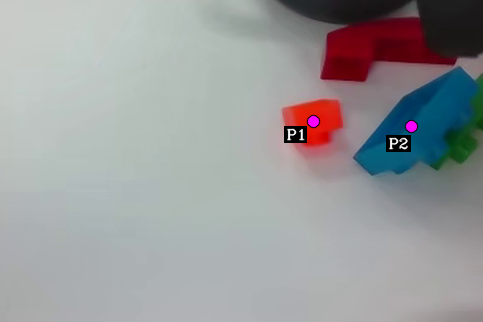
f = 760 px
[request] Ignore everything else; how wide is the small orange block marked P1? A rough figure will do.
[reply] 2 cm
